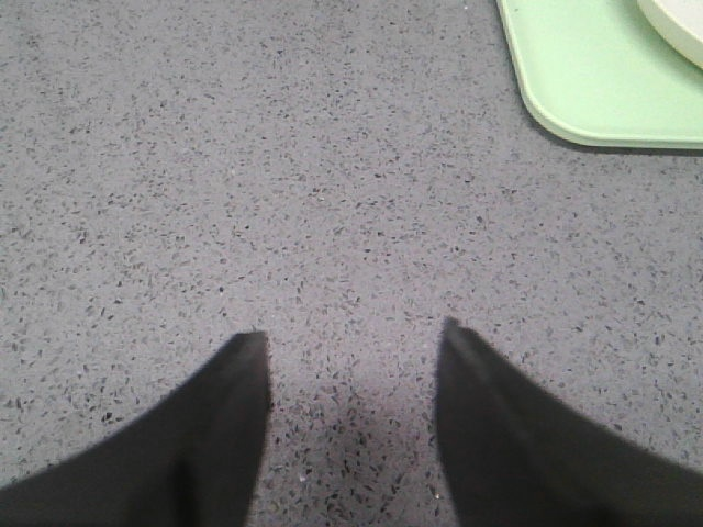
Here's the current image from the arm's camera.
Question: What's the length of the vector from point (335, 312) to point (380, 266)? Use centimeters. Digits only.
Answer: 3.0

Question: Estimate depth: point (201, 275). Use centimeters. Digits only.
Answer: 22.9

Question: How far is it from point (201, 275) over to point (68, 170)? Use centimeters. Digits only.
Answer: 8.6

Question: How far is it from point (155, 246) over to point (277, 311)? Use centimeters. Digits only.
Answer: 6.2

